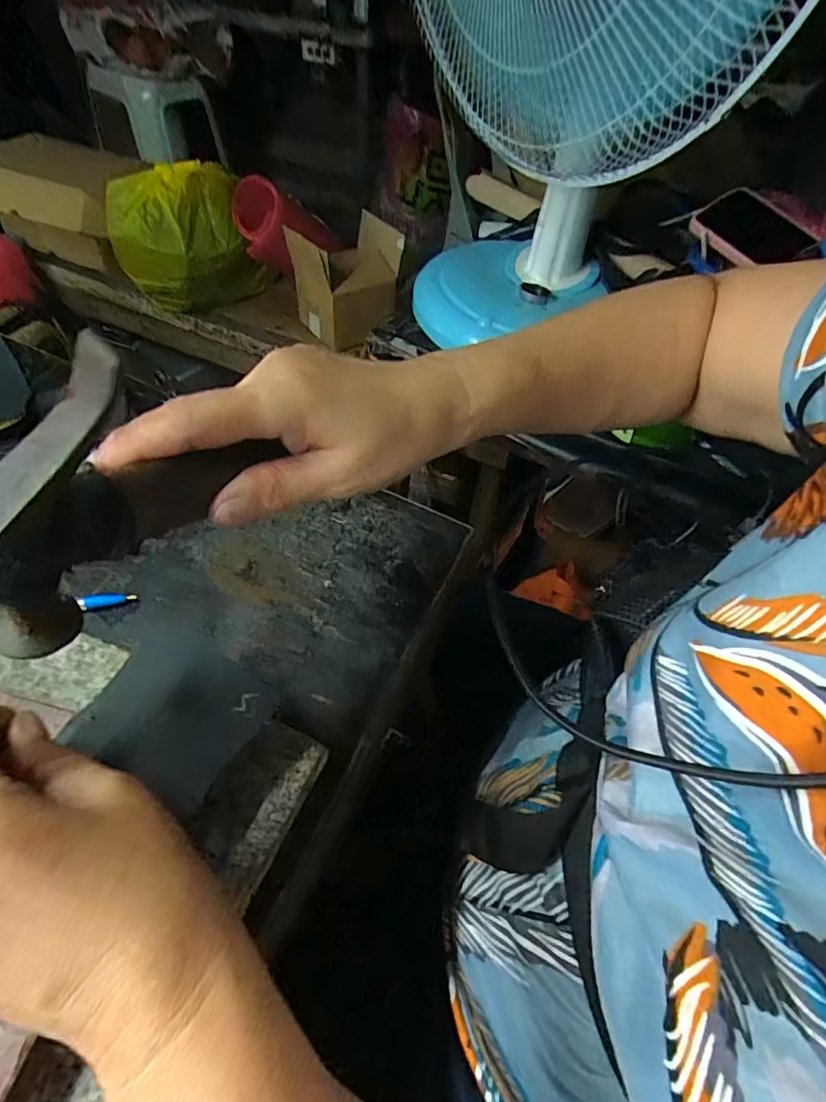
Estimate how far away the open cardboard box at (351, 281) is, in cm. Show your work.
Opposite edges: (362, 211), (362, 345)
Physical size ≈ 24.2 cm
Size in the image = 345 - 211 = 134 px
Focal length ≈ 530 px
Depth = focal length * physical size / size in the image = 530 * 24.2 / 134 = 95.7 cm
